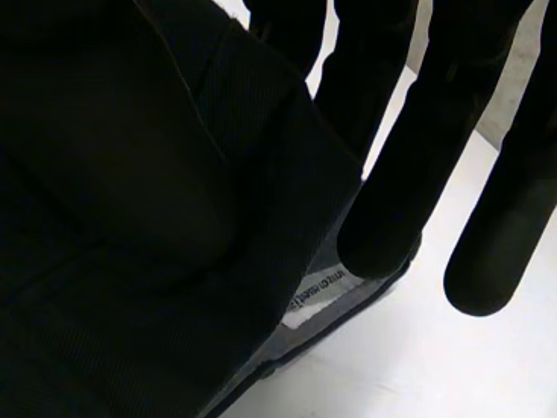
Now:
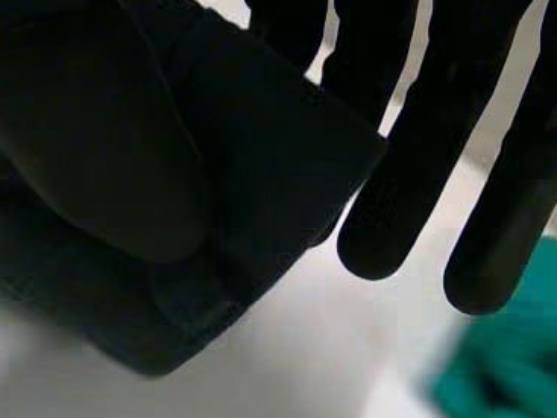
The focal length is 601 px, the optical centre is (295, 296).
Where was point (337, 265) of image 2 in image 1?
[521, 381]
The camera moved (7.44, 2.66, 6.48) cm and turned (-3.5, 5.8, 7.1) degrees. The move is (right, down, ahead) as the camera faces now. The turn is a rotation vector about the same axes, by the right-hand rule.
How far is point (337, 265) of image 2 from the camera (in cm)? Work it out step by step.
Same point in image 1: (521, 381)
Lens distortion: small
Without the rotation = (521, 381) rotated by (3.5, -5.8, -7.1) degrees = (459, 318)
Disparity in x = 459 - 337 = 122 px
Pixels from centre = 459 - 295 = 164 px
Depth = (focal length * move right - pixels from centre * move ahead) / disparity = (601 * 7.44 - 164 * 6.48) / 122 = (4471.44 - 1062.72) / 122 = 3408.72 / 122 = 27.9 cm
